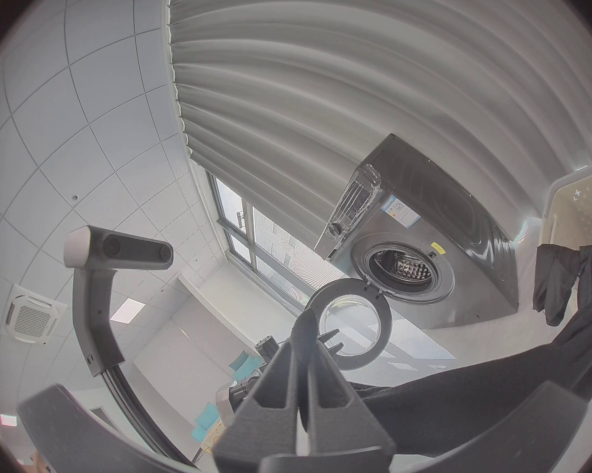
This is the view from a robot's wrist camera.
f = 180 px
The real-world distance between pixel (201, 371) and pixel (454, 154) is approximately 5.25 meters.
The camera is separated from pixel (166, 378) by 2.90 meters.
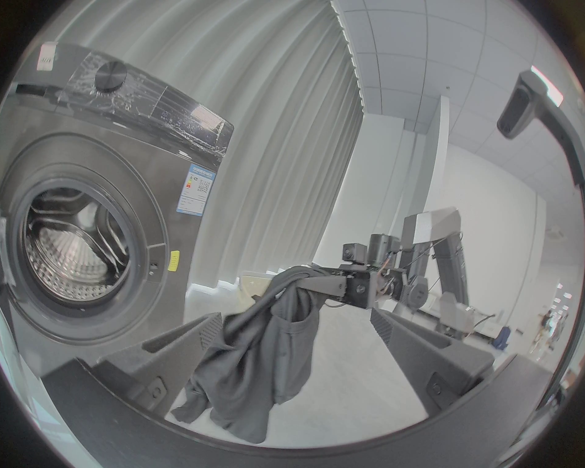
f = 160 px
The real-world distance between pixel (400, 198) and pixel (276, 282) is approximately 2.73 meters.
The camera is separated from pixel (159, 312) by 0.32 meters.
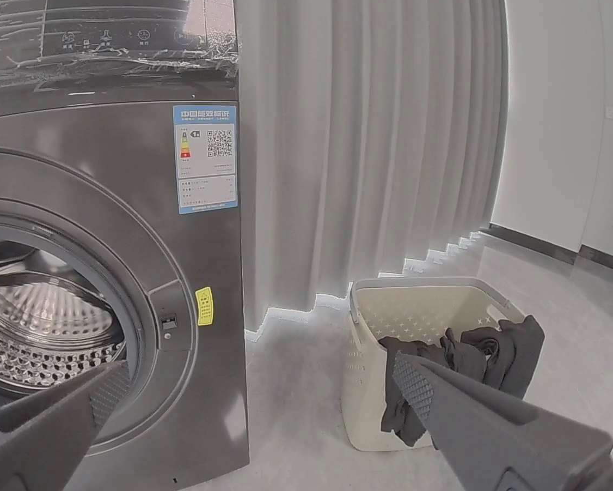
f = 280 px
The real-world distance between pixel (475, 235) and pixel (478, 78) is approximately 1.18 meters.
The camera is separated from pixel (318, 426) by 0.67 meters.
